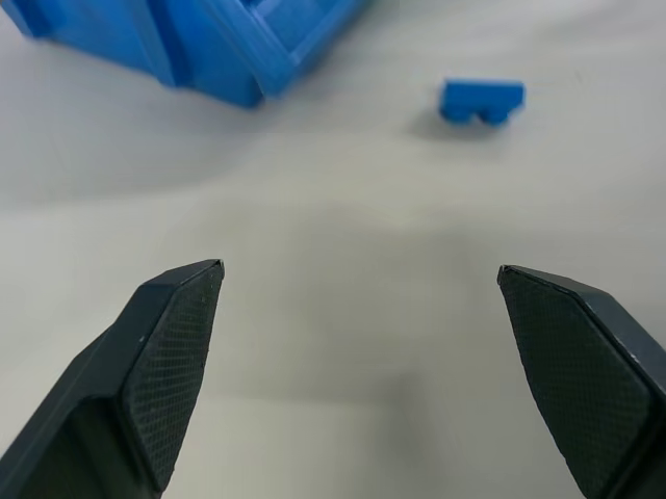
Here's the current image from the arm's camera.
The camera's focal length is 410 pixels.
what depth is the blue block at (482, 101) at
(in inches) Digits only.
6.4
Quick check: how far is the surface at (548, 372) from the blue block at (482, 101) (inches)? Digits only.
4.7
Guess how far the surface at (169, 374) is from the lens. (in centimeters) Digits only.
6.8
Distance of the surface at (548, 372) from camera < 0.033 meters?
no
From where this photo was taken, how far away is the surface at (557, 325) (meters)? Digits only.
0.076
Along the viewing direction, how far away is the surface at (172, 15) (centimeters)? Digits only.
15.5
